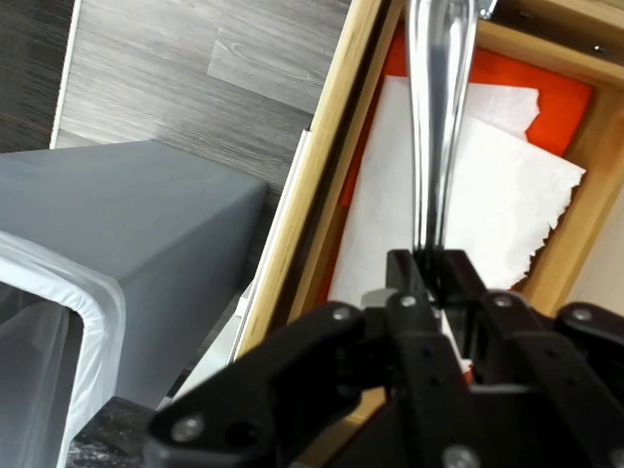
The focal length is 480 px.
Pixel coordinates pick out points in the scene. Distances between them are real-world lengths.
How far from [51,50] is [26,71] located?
0.079 metres

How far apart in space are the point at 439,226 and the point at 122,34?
108.6 centimetres

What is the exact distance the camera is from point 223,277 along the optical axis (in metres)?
0.943

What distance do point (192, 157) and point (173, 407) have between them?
1030 millimetres

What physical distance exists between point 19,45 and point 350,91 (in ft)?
3.683

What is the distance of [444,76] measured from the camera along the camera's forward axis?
0.486ft

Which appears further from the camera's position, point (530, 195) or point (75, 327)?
point (75, 327)

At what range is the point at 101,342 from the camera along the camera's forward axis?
41.3 cm

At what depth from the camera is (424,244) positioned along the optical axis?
162 millimetres

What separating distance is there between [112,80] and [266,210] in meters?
0.440

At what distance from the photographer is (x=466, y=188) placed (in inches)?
12.23

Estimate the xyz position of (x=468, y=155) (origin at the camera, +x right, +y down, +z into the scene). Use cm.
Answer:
(10.2, -5.1, 30.4)

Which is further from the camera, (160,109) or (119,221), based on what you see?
(160,109)

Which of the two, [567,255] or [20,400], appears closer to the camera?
[567,255]

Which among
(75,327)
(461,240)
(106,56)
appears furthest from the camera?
(106,56)

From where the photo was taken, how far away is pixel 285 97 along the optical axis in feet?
3.401

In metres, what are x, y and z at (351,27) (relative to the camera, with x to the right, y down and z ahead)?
(0.020, -0.105, 0.241)

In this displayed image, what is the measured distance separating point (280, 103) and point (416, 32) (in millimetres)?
924

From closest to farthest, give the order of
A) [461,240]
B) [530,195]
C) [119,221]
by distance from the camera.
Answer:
[530,195]
[461,240]
[119,221]

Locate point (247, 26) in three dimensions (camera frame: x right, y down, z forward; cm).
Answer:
(-13.2, -43.2, 100.7)

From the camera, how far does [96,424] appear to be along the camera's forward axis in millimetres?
250

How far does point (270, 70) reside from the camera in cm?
102.5

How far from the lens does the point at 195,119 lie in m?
1.079
